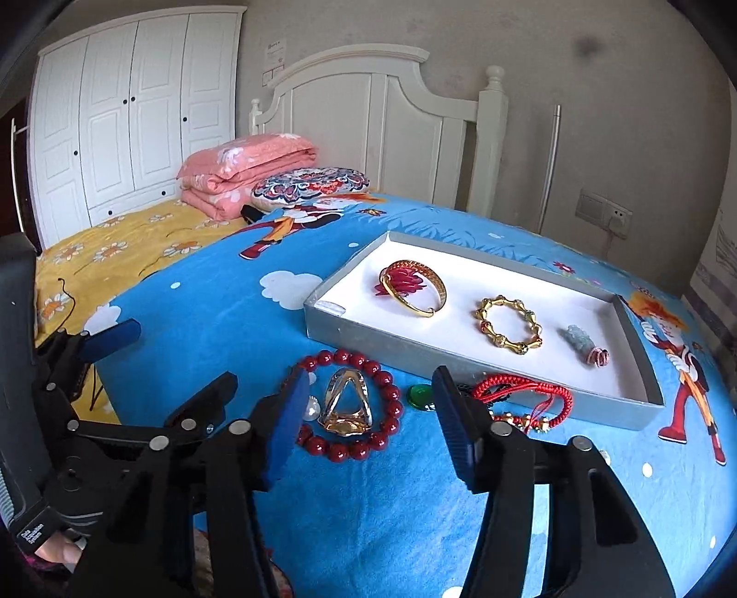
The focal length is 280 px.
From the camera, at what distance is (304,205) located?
0.490 m

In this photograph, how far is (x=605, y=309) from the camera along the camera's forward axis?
0.250 metres

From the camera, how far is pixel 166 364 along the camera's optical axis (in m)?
0.182

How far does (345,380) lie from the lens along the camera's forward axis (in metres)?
0.169

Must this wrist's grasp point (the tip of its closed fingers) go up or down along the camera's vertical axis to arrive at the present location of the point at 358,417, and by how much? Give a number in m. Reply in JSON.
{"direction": "down", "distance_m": 0.029}

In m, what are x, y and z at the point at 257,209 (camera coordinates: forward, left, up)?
(0.795, 0.349, 0.294)

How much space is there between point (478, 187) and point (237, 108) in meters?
1.987

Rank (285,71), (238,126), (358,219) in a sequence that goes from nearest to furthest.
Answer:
(358,219)
(285,71)
(238,126)

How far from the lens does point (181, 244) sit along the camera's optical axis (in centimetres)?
76.5

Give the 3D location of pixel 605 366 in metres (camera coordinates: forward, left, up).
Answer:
(0.190, -0.216, -0.058)

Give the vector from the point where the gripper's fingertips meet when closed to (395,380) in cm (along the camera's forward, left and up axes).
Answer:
(6.0, -1.6, -1.6)

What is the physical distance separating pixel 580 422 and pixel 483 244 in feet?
1.006

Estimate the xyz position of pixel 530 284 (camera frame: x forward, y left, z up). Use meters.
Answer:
(0.280, -0.178, 0.021)

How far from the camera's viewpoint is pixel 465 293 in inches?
10.75

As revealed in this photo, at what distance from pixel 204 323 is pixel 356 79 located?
112.4 cm

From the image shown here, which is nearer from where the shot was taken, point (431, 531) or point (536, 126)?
point (431, 531)

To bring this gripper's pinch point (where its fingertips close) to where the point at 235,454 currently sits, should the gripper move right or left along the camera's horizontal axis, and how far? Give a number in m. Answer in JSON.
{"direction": "left", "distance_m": 0.037}

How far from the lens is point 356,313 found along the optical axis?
0.798 feet

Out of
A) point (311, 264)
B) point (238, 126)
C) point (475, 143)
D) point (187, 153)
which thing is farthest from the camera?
point (238, 126)

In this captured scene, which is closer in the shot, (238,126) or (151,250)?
(151,250)

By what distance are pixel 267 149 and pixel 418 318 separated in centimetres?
110.8

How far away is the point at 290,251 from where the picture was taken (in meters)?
0.349

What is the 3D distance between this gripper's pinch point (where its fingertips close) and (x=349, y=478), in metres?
0.058

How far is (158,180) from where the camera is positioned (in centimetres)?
147.1

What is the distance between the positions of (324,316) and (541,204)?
0.723 m

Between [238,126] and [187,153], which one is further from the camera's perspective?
[238,126]

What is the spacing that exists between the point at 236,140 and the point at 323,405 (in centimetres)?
144.8
